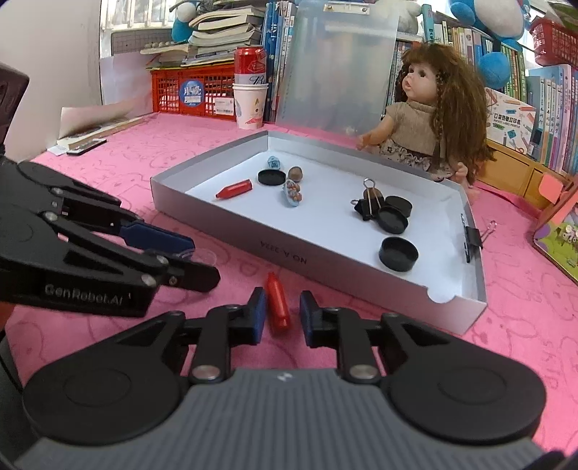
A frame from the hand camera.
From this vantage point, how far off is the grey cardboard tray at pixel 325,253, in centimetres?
I'd say 17.4 centimetres.
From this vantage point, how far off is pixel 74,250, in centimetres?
Roughly 8.2 centimetres.
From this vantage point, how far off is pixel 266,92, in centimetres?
The camera is 53.2 centimetres from pixel 266,92.
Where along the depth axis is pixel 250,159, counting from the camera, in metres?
Pixel 250,159 sits about 0.372 metres away.
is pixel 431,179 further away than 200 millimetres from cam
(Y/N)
Y
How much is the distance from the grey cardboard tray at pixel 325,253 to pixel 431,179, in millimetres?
approx 234 millimetres
